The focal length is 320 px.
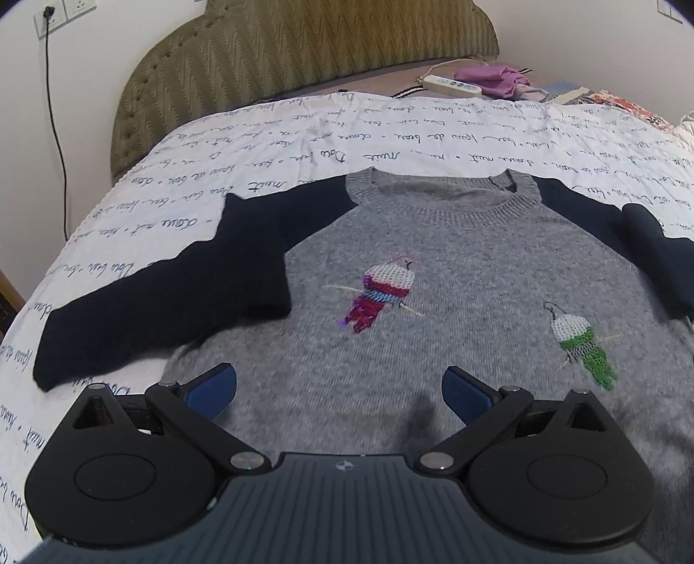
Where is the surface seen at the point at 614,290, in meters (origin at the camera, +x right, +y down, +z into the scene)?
(0.226, -0.001, 0.197)

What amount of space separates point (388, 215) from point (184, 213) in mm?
234

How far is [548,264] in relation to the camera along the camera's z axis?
227 millimetres

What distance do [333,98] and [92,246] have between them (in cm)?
49.7

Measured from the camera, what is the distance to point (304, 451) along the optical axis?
0.152 metres

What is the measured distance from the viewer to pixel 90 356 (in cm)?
19.8

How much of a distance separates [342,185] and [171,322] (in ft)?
0.718

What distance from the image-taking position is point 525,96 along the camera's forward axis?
679 millimetres

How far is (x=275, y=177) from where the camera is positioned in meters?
0.366

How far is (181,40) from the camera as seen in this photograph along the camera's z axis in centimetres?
56.7

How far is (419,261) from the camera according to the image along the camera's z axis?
9.60 inches

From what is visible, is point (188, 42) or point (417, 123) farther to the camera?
point (188, 42)

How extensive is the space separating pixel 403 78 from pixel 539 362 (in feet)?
3.609

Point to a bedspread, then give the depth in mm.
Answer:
[303, 143], 428 mm

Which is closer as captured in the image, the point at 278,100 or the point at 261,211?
the point at 261,211

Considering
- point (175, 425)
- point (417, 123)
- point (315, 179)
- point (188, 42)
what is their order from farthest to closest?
point (188, 42) → point (417, 123) → point (315, 179) → point (175, 425)

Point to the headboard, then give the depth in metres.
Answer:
(303, 52), 0.808 metres

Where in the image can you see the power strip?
(451,83)

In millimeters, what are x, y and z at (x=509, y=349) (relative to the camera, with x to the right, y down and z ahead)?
(104, 36, 181)

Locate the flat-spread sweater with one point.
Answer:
(456,303)

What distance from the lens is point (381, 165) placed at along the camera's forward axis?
1.185ft
